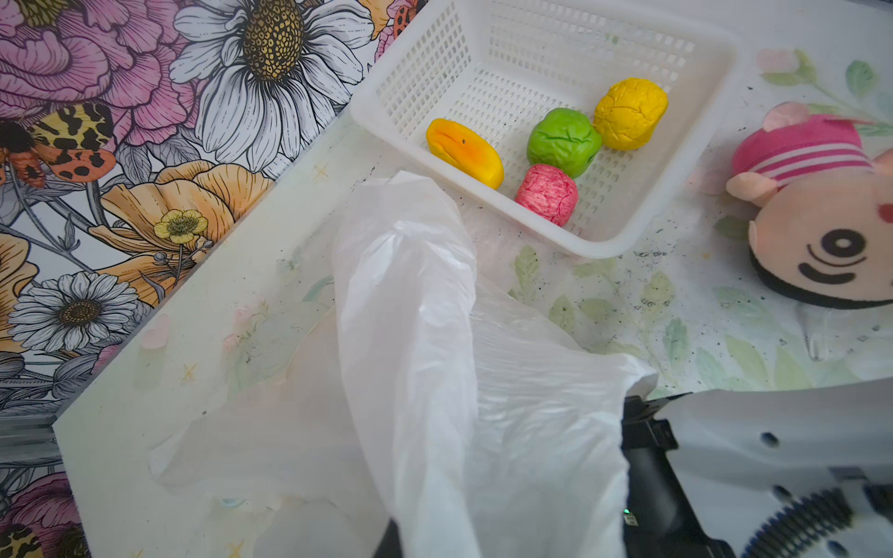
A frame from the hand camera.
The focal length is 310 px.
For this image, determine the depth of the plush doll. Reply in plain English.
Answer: The camera sees the plush doll at a depth of 26 cm.
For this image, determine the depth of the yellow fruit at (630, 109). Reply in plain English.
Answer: The camera sees the yellow fruit at (630, 109) at a depth of 34 cm.
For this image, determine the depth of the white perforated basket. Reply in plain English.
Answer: The camera sees the white perforated basket at a depth of 48 cm.
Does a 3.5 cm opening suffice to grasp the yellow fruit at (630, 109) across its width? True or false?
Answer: false
